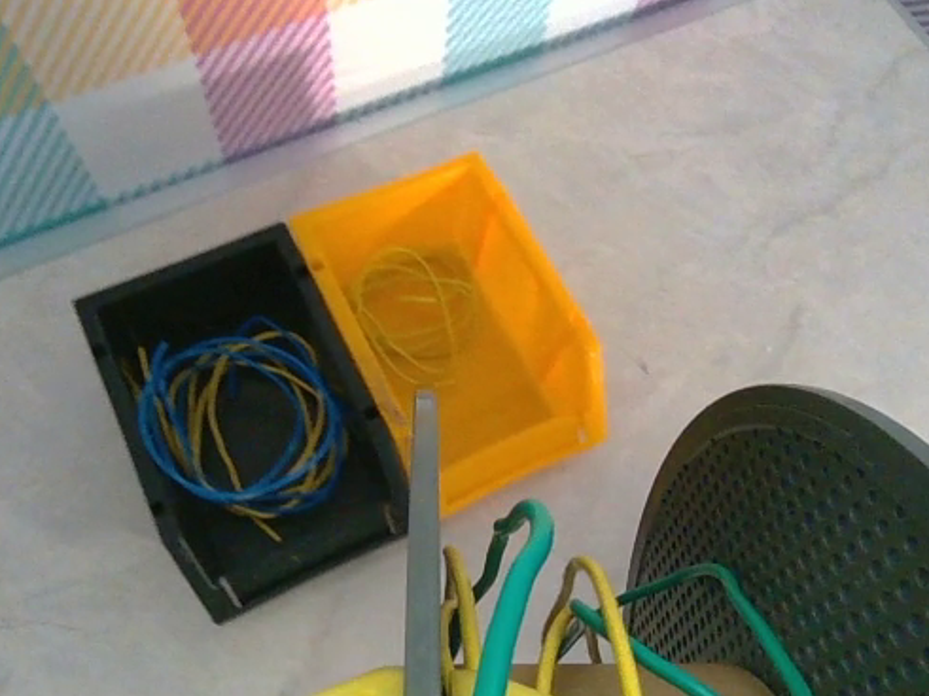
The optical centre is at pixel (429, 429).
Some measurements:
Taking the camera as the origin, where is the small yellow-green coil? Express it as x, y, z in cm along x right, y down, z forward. (-1.1, -7.3, 47.3)
